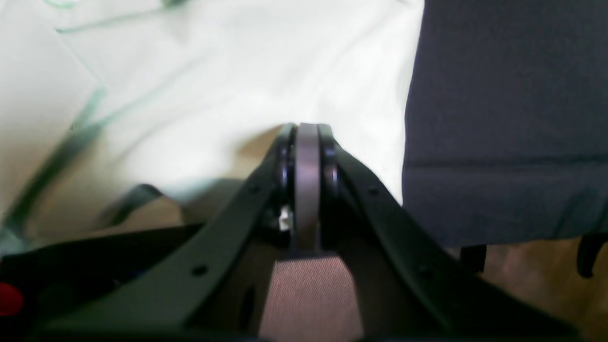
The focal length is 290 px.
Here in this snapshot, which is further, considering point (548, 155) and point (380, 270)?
point (548, 155)

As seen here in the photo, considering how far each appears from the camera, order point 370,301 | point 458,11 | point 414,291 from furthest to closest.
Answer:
point 458,11 → point 370,301 → point 414,291

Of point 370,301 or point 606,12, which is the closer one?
point 370,301

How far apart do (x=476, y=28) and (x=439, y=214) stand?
0.385 feet

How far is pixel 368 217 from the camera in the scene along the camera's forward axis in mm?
72

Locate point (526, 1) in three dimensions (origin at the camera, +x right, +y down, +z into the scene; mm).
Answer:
(138, -105, 174)

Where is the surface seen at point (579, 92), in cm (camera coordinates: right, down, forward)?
(19.3, -5.5, 19.7)

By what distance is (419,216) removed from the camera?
0.617ft

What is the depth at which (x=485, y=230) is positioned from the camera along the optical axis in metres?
0.202

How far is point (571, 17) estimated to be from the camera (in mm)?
183

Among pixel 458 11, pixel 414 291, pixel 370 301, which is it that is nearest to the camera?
pixel 414 291

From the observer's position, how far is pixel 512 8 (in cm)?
17.3

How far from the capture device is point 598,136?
0.685 ft

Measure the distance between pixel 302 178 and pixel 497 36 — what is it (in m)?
0.168

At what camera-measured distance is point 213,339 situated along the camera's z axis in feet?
0.130

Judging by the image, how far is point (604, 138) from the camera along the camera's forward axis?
0.692 ft

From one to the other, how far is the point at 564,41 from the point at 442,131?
0.106 m

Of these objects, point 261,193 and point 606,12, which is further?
point 606,12

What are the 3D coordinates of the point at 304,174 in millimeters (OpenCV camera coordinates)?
(0, 1, 93)

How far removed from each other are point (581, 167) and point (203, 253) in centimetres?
27.3

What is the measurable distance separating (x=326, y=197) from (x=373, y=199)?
0.019m

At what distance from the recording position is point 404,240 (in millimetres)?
65

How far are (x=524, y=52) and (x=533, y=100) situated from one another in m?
0.033
